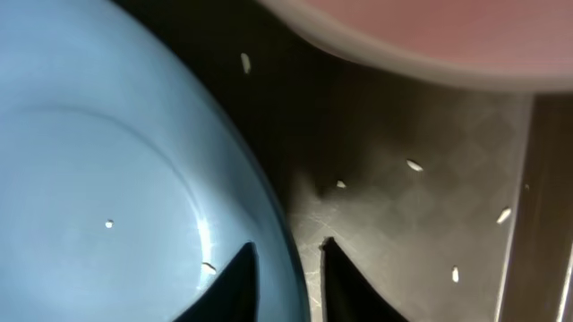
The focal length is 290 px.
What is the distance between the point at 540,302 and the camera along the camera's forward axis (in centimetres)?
11.7

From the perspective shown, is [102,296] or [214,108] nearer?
[214,108]

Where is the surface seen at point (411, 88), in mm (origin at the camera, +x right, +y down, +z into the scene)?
(46, -26, 103)

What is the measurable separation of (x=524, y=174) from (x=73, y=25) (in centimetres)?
17.3

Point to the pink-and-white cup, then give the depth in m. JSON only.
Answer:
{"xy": [430, 36], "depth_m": 0.099}

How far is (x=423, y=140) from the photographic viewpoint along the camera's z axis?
0.352 ft

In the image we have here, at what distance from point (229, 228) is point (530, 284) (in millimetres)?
123

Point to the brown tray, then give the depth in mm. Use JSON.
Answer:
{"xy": [404, 223], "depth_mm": 116}

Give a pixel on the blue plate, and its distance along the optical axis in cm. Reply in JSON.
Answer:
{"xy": [108, 134], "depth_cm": 11.2}

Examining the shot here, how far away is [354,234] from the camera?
0.12m

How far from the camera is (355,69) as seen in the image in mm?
103

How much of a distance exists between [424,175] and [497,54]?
48 mm

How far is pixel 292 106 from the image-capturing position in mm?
108

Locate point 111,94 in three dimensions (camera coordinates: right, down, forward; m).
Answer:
(-0.064, -0.024, 0.107)

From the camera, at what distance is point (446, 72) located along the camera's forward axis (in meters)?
0.10

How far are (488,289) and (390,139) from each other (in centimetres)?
7.8

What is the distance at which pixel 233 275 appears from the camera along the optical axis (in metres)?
0.08

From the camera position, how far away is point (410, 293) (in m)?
0.12

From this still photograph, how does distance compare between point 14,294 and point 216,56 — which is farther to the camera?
point 14,294
